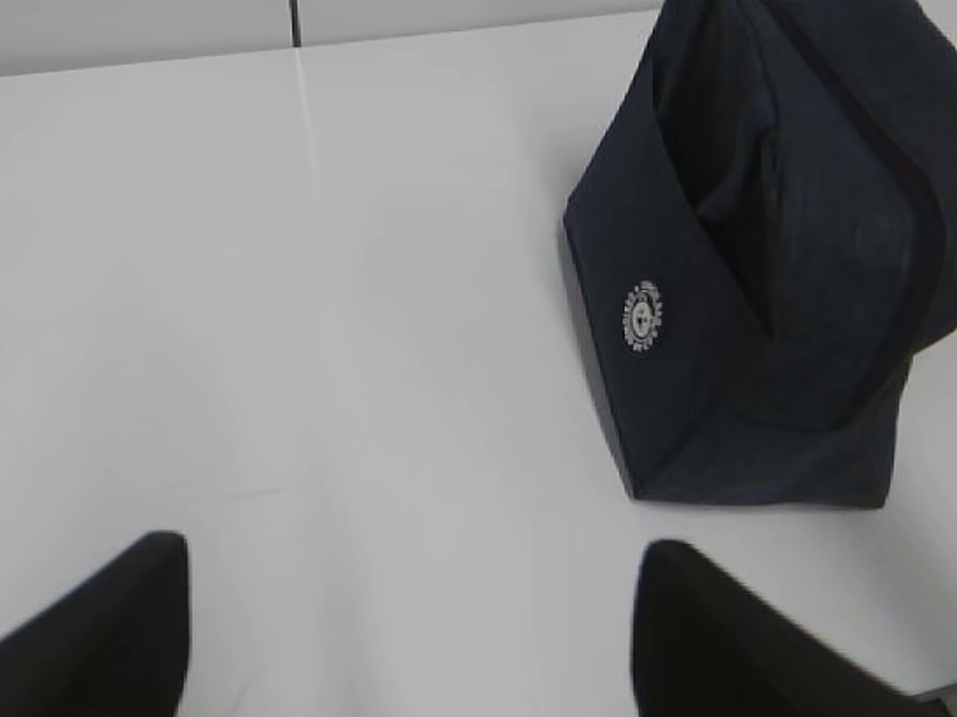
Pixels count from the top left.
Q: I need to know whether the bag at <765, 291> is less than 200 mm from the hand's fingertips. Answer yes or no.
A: No
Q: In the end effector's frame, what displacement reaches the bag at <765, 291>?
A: Right 136 mm; down 25 mm; forward 214 mm
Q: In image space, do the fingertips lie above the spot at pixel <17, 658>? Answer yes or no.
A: Yes
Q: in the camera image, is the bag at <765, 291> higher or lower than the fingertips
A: Higher
